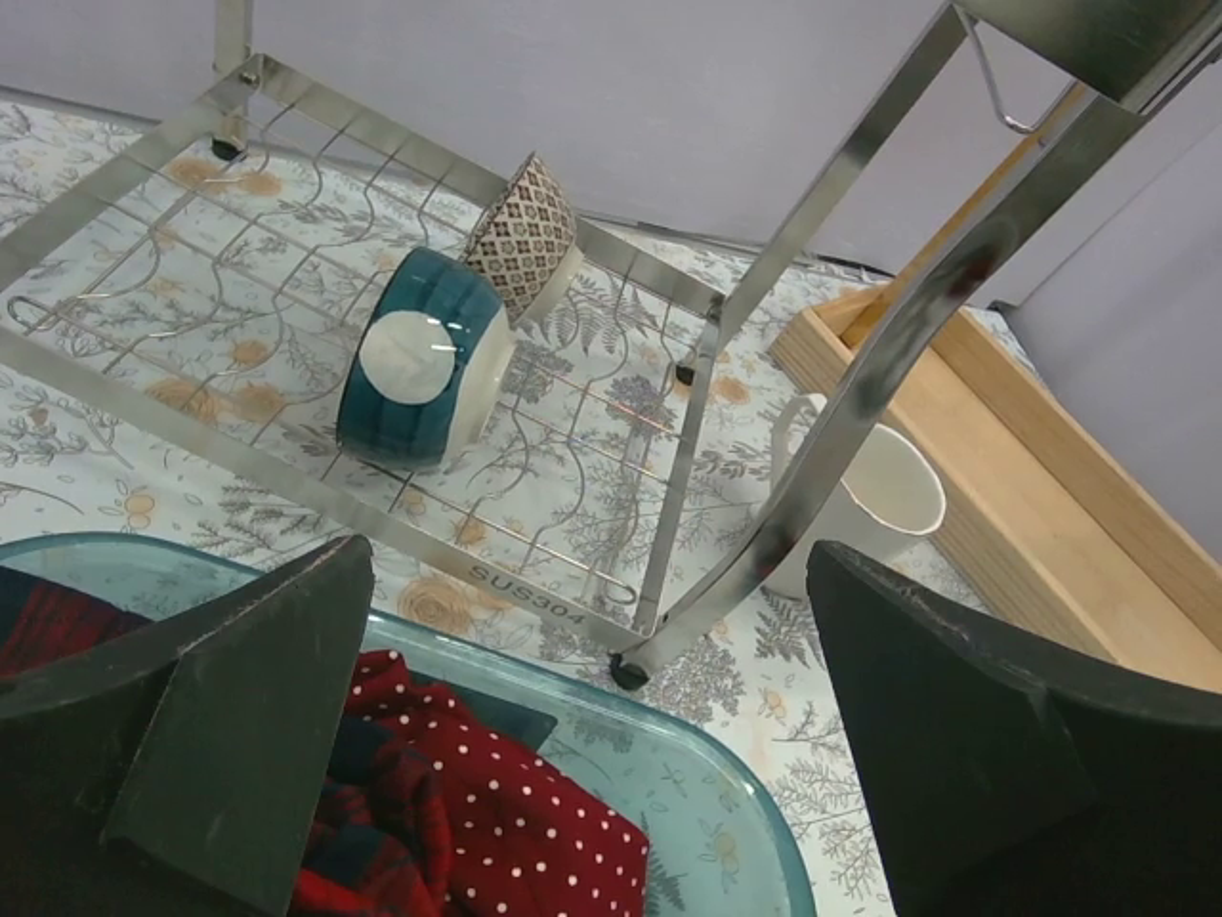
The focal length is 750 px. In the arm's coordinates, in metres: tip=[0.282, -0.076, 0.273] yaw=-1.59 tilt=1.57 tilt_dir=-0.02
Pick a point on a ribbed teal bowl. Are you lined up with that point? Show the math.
Ribbed teal bowl: pixel (422, 358)
Where the gripper would land if it went straight down: (415, 776)
Offset right in the image ≈ -0.031 m
Offset up in the image ≈ 0.170 m
Image right, in the arm's axes = (cos(yaw), sin(yaw)) = (cos(-1.59), sin(-1.59)) = (-0.019, -1.000)
Image up, in the arm's axes = (-sin(yaw), cos(yaw)) = (1.000, -0.019)
Move = offset right * image right + offset up * image up = -0.031 * (-0.019, -1.000) + 0.170 * (1.000, -0.019) = (0.171, 0.028) m
New position = tip + move = (0.282, -0.076) + (0.171, 0.028) = (0.453, -0.048) m
Distance to move = sqrt(0.171^2 + 0.028^2) = 0.173 m
Lined up (within 0.02 m)? 0.173 >= 0.02, so no
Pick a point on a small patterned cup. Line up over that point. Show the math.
Small patterned cup: pixel (522, 232)
Where the gripper would land if it went straight down: (415, 776)
Offset right in the image ≈ 0.005 m
Offset up in the image ≈ 0.287 m
Image right, in the arm's axes = (cos(yaw), sin(yaw)) = (cos(-1.59), sin(-1.59)) = (-0.019, -1.000)
Image up, in the arm's axes = (-sin(yaw), cos(yaw)) = (1.000, -0.019)
Move = offset right * image right + offset up * image up = 0.005 * (-0.019, -1.000) + 0.287 * (1.000, -0.019) = (0.287, -0.010) m
New position = tip + move = (0.282, -0.076) + (0.287, -0.010) = (0.569, -0.086) m
Distance to move = sqrt(0.287^2 + (-0.010)^2) = 0.287 m
Lined up before moving (within 0.02 m)? 0.287 >= 0.02, so no
